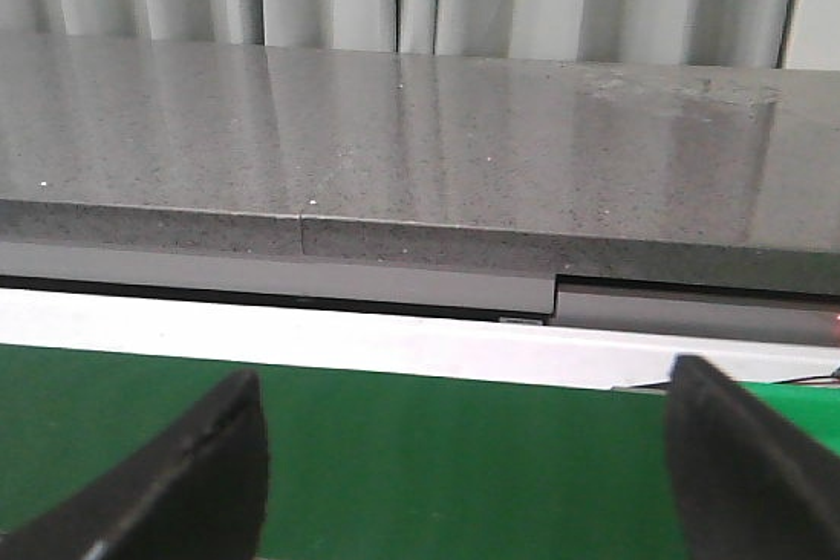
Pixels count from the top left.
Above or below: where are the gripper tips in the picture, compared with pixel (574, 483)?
Above.
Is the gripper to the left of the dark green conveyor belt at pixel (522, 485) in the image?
Yep.
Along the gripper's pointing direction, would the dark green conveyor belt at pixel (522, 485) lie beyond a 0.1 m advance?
Yep.
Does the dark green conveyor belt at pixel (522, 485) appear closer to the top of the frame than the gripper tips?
Nope.
